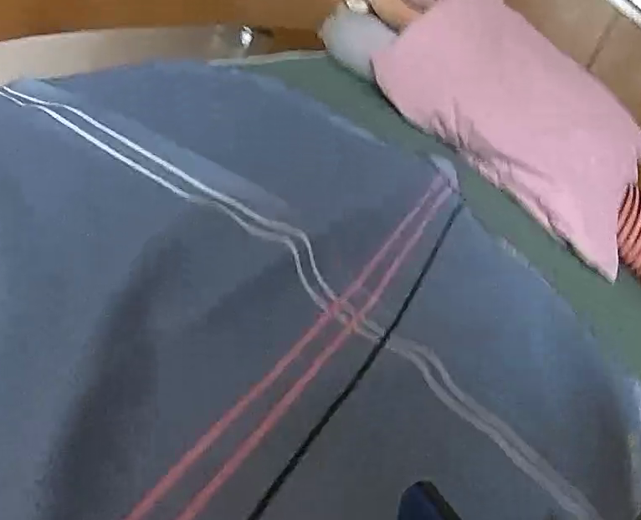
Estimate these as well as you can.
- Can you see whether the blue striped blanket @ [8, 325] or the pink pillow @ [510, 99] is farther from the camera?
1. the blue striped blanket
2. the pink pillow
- 2
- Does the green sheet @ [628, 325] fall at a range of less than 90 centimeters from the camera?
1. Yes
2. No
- 1
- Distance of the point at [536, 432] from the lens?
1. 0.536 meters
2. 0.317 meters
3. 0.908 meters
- 2
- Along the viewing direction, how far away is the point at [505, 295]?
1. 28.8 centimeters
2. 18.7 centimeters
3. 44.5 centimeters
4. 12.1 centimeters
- 3
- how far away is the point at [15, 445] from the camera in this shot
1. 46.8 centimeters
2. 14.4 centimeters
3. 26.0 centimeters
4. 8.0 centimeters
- 2
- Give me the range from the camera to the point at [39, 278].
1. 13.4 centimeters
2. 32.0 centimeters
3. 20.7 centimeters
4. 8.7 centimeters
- 3
